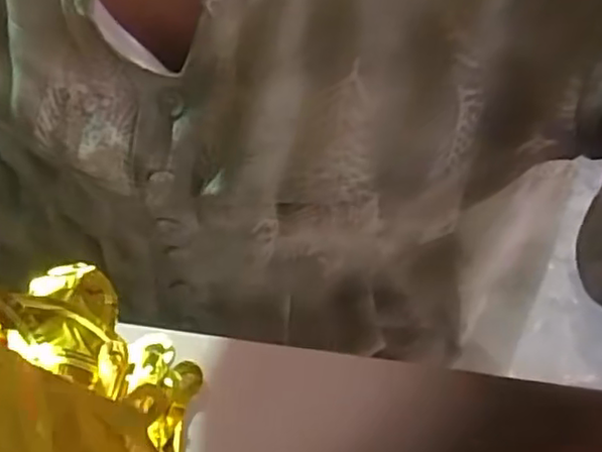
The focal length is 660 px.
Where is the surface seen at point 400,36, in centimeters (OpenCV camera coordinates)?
(3.2, -6.2, 22.2)

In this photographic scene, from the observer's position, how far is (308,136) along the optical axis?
253 mm

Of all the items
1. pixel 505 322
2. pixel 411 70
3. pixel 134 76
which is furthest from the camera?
pixel 505 322

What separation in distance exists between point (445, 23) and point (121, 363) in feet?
0.587

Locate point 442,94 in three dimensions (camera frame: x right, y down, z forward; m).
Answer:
(0.048, -0.046, 0.236)

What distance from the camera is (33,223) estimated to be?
0.402m

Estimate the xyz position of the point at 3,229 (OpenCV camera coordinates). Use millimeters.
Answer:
(-212, 3, 443)

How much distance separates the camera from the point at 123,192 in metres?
0.300

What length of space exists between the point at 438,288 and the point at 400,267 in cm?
2.9

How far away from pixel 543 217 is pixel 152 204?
0.253 metres

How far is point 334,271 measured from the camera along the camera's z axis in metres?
0.346

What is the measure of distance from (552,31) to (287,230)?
0.136m

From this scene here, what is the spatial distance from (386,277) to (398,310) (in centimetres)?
3.2

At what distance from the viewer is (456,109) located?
0.240 meters

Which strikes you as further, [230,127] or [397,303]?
[397,303]

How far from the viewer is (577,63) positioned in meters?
0.224

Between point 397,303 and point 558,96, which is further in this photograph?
point 397,303

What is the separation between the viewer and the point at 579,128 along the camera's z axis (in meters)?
0.249

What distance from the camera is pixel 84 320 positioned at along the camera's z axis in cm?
26.9

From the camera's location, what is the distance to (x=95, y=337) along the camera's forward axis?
10.73 inches

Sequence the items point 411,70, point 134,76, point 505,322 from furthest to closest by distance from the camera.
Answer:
point 505,322 → point 134,76 → point 411,70

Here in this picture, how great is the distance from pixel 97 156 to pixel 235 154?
0.209 ft
